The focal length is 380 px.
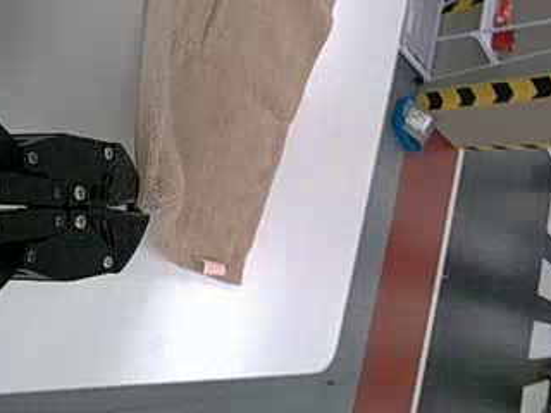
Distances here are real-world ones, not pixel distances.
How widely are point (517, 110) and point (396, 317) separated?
1469mm

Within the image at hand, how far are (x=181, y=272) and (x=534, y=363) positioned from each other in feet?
23.366

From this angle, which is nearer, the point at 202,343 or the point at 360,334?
the point at 202,343

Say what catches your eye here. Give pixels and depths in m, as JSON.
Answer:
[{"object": "towel", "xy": [226, 128], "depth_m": 0.410}, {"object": "small pale tag", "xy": [212, 269], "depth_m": 0.418}]

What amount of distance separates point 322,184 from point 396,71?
1970 mm

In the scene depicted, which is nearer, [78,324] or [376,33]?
[78,324]

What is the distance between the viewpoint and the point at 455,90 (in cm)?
225.7

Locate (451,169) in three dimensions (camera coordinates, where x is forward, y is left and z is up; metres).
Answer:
(2.962, -1.393, 0.293)

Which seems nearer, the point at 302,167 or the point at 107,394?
the point at 302,167

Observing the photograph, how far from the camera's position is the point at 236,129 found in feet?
1.378

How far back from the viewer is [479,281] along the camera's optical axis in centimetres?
367.6

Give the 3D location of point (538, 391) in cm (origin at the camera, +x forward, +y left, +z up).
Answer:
(606.4, -424.6, -299.8)

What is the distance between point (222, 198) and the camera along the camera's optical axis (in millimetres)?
416

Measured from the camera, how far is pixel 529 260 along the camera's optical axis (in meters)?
5.066

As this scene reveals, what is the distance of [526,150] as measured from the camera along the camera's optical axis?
178.85 inches

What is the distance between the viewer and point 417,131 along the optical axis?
2.237m

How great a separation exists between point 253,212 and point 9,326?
257 millimetres

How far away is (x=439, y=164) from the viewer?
9.163ft
